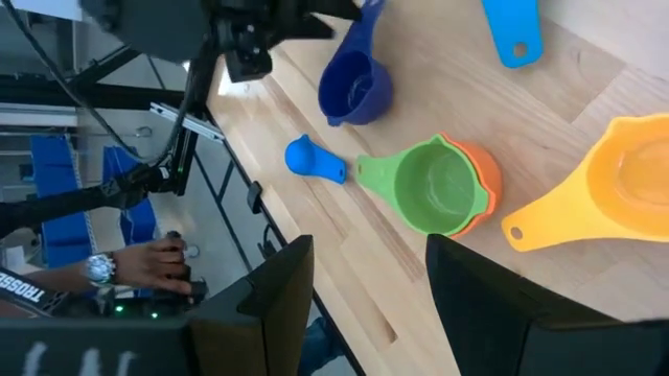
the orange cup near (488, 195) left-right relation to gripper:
right
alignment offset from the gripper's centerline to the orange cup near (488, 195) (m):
right by 0.10, then down by 0.03
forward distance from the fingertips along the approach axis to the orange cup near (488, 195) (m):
0.13
